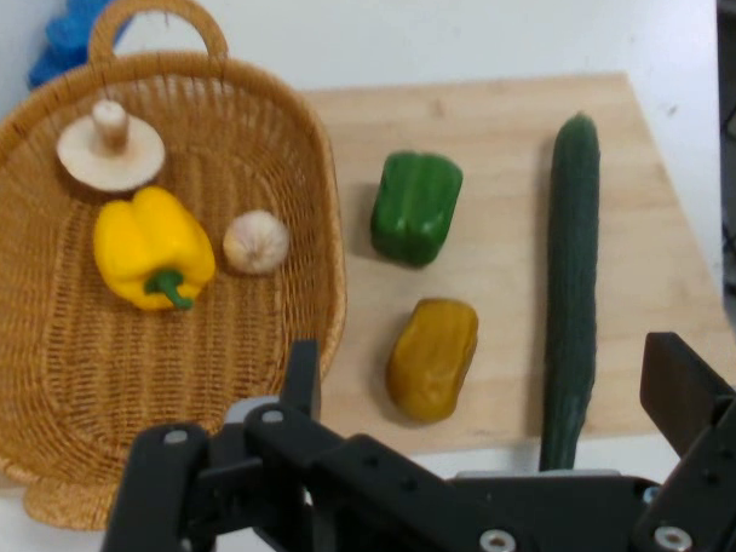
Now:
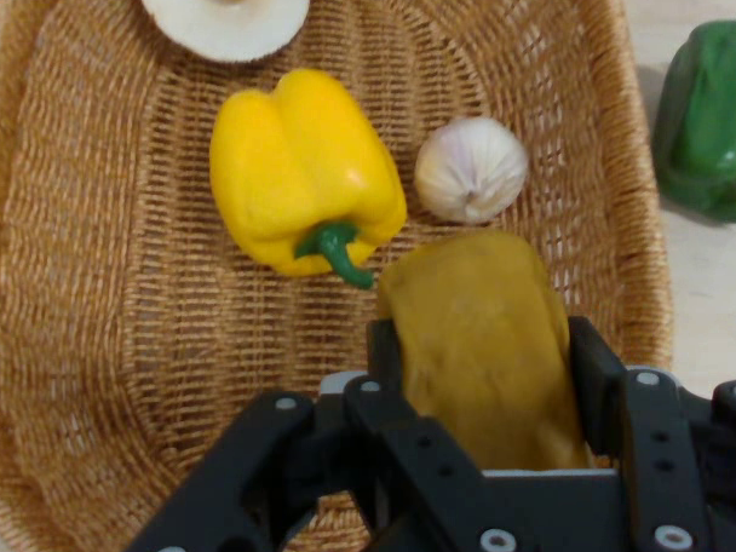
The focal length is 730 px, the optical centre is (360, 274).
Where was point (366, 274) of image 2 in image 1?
[189, 301]
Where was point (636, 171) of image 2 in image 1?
[331, 229]
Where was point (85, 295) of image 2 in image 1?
[17, 331]
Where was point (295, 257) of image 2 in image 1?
[146, 294]
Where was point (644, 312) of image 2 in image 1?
[332, 301]
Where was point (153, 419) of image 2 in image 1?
[58, 401]
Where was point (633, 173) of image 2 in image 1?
[330, 231]
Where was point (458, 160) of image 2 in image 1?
[243, 234]
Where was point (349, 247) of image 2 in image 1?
[179, 288]
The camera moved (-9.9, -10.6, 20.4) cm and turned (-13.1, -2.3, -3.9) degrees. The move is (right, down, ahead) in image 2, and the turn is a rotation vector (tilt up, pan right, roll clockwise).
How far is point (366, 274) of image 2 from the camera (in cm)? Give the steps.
Same point in image 1: (189, 301)
Lens distortion: small
Corrected for the turn = (189, 301) rotated by (13.1, 2.3, 3.9) degrees = (221, 122)
Shift in y = 122 - 274 = -152 px
Pixels from centre = 122 - 274 = -152 px
Depth = (focal length · move down - pixels from centre · move ahead) / shift = (730 · (-10.6) - (-152) · 20.4) / (-152) = (-7738 - (-3100.8)) / (-152) = -4637.2 / (-152) = 30.5 cm
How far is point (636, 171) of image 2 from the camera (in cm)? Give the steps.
Same point in image 1: (331, 229)
Lens distortion: small
Corrected for the turn = (331, 229) rotated by (13.1, 2.3, 3.9) degrees = (369, 55)
Shift in x = 369 - 636 = -267 px
Pixels from centre = 369 - 360 = 9 px
Depth = (focal length · move right - pixels from centre · move ahead) / shift = (730 · (-9.9) - 9 · 20.4) / (-267) = (-7227 - 183.6) / (-267) = -7410.6 / (-267) = 27.8 cm
